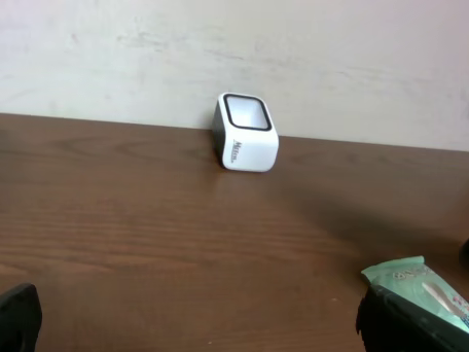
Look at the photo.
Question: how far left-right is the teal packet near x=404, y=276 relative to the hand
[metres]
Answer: 0.22 metres to the right.

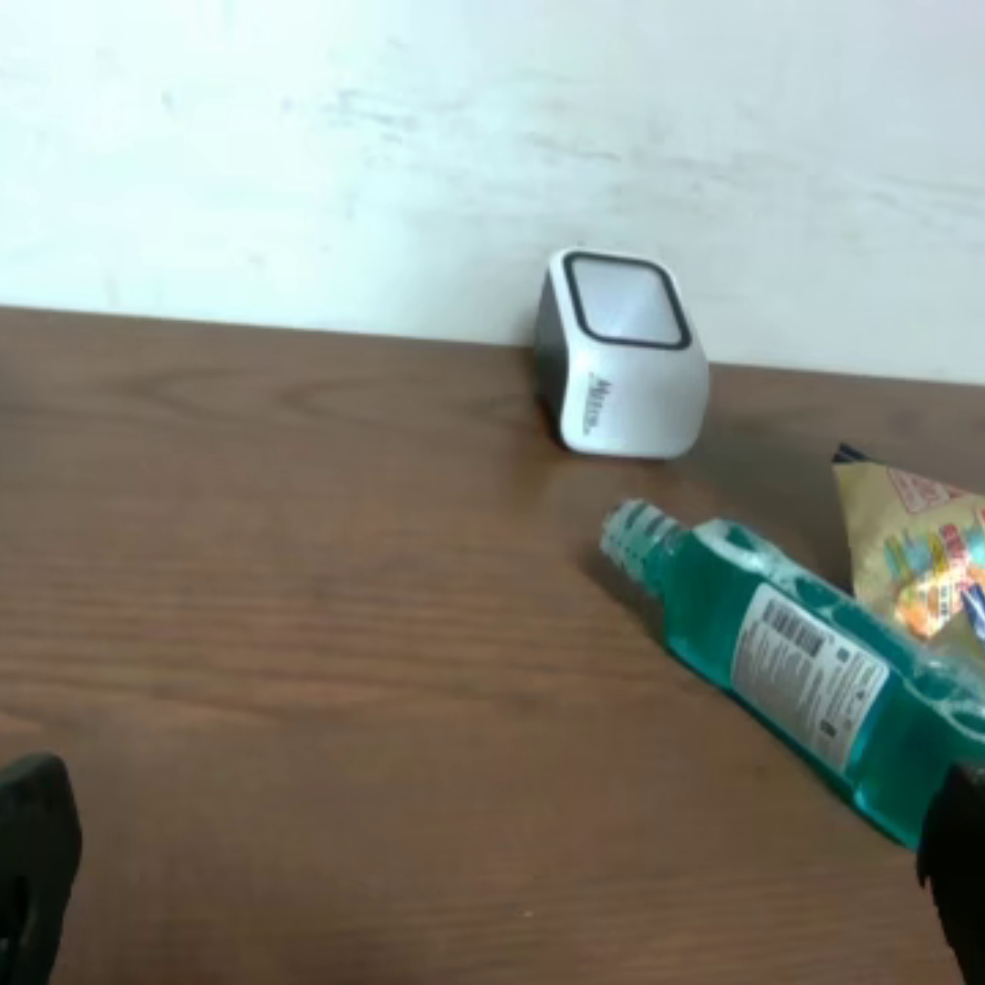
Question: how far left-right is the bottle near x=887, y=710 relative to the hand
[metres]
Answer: 0.14 metres to the right.

